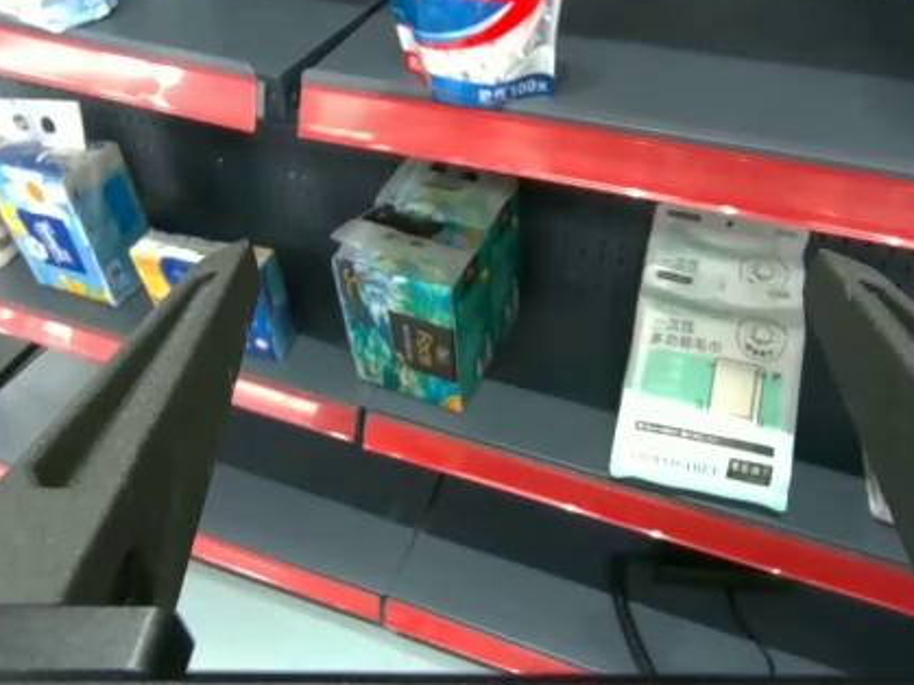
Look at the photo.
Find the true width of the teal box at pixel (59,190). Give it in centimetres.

About 15.6 cm.

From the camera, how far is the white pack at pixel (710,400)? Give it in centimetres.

About 70.1 cm.

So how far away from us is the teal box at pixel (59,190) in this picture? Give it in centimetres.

About 76.7 cm.

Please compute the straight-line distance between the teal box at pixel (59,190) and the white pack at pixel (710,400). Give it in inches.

About 28.3 in.

